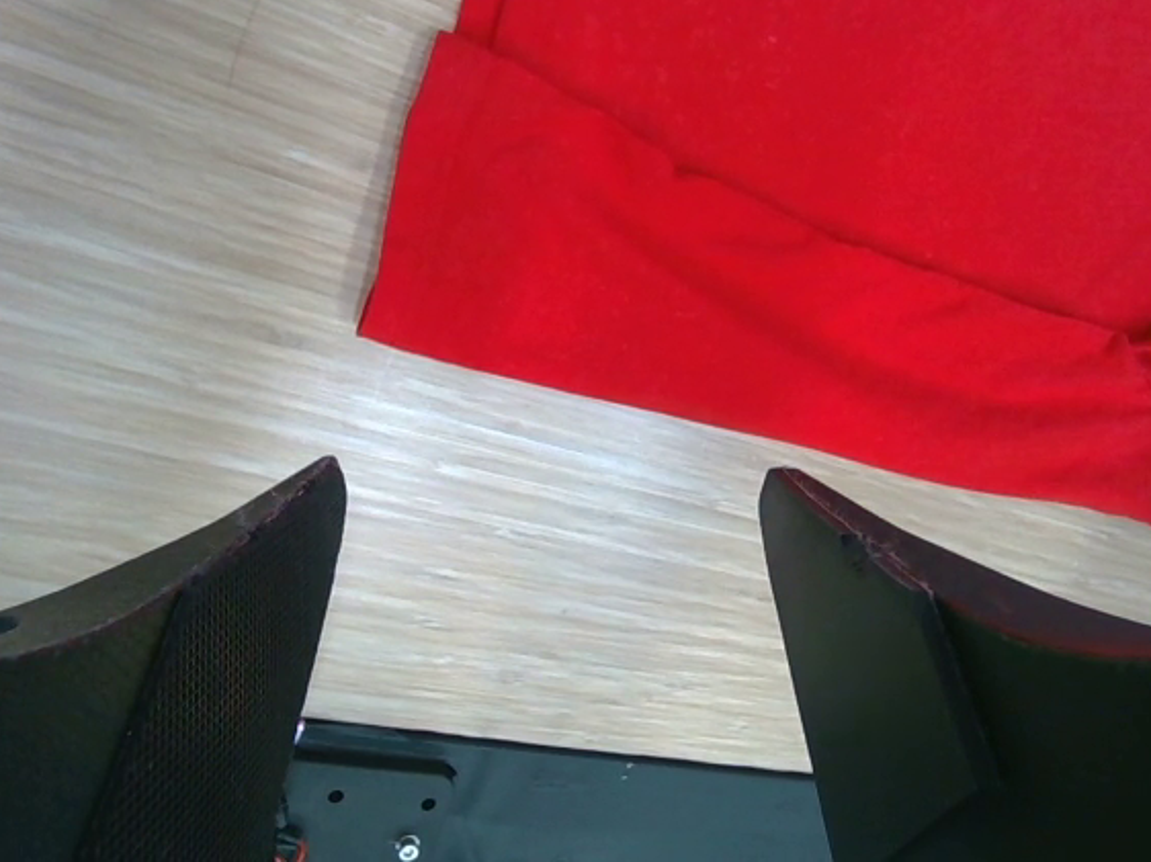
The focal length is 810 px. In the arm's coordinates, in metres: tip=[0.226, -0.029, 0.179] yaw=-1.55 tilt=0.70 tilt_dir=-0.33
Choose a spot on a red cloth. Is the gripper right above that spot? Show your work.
Red cloth: at (846, 166)
Where the gripper would land: (439, 330)
Error right in the image ~ 0.171 m
Error up in the image ~ 0.062 m
Image right, in the arm's axes = (cos(yaw), sin(yaw)) = (cos(-1.55), sin(-1.55)) = (0.021, -1.000)
Image up, in the arm's axes = (-sin(yaw), cos(yaw)) = (1.000, 0.021)
Move = error right * image right + error up * image up = 0.171 * (0.021, -1.000) + 0.062 * (1.000, 0.021) = (0.066, -0.170) m
New position = tip + move = (0.226, -0.029) + (0.066, -0.170) = (0.292, -0.199) m
Distance to move = sqrt(0.066**2 + (-0.170)**2) = 0.182 m
Lined up (within 0.02 m)? 0.182 >= 0.02, so no
